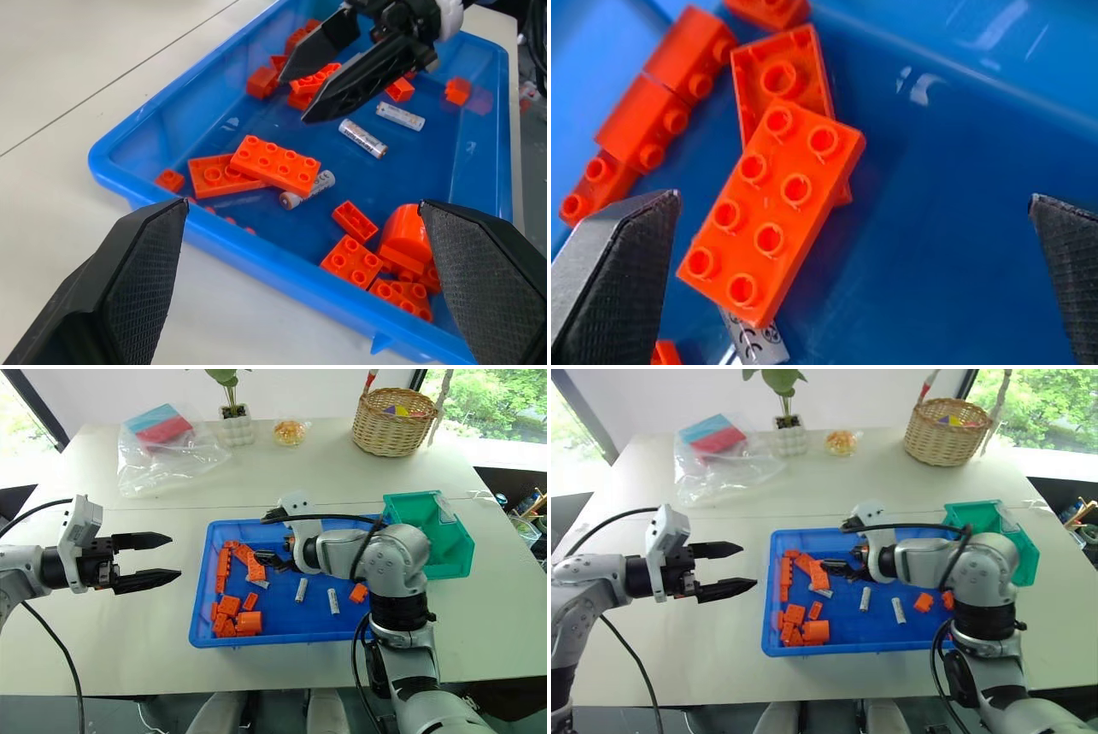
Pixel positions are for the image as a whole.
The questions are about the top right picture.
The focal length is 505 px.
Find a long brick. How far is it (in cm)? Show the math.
Position in the image: (770, 207)
Opposite edges: (719, 305), (821, 115)
Span in the image = √((821 − 719)² + (305 − 115)²) = 216 px
Actual span ≈ 6.0 cm
Distance = focal length × actual span ÷ span in the image = 505 × 6.0 ÷ 216 = 14.0 cm
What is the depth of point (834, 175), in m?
0.138
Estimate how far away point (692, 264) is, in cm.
14.2
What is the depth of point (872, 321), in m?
0.142
